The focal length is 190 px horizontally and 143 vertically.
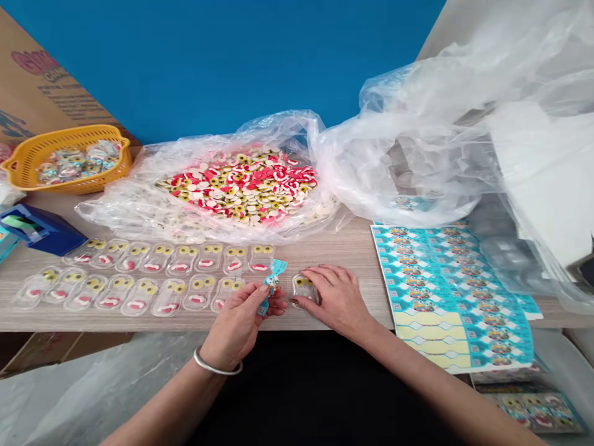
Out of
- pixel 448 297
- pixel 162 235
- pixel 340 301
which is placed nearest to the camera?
pixel 340 301

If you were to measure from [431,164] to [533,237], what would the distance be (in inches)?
9.27

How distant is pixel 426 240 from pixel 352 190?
234 millimetres

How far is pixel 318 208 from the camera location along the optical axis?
411 mm

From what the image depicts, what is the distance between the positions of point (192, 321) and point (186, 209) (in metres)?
0.290

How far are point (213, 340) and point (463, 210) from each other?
0.499 m

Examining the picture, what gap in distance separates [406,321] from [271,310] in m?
0.236

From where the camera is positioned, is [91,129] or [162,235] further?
[91,129]

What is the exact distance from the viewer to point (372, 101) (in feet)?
1.254

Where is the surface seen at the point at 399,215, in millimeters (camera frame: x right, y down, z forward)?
(190, -19, 366)

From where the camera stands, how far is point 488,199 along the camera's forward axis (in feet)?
1.292

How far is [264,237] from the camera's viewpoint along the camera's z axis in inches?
14.62

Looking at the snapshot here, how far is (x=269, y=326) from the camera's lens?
0.332m

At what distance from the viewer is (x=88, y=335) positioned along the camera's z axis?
802mm

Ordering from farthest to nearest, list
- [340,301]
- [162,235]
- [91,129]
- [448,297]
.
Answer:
[91,129]
[162,235]
[448,297]
[340,301]

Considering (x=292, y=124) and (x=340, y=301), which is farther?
(x=292, y=124)

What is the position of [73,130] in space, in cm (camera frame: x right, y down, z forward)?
(-55.7, -30.5, 45.9)

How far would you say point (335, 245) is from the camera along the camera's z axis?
1.369ft

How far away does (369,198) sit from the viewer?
35.4 centimetres

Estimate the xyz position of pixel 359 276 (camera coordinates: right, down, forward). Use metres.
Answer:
(0.125, 0.143, 0.393)

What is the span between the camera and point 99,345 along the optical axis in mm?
834

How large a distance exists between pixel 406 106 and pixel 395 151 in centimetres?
14.1

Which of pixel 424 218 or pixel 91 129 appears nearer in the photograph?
pixel 424 218
